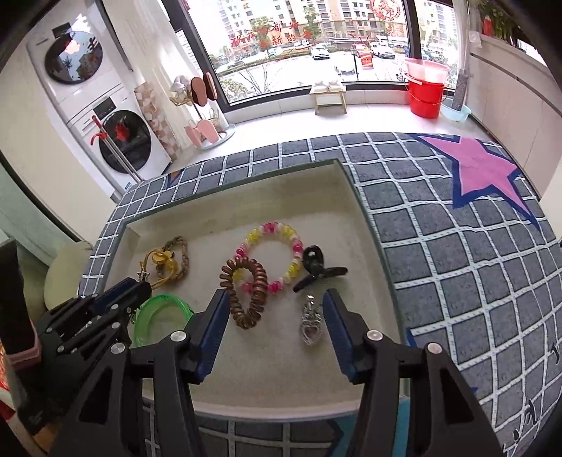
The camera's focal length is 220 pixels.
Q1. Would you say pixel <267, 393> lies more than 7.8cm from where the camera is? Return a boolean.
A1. True

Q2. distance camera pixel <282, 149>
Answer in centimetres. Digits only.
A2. 29

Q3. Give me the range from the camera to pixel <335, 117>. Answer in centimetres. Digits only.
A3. 138

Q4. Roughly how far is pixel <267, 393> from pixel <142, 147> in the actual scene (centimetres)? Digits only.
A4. 175

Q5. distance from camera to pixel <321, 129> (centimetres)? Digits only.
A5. 132

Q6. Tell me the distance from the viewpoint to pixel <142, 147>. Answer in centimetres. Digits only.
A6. 131

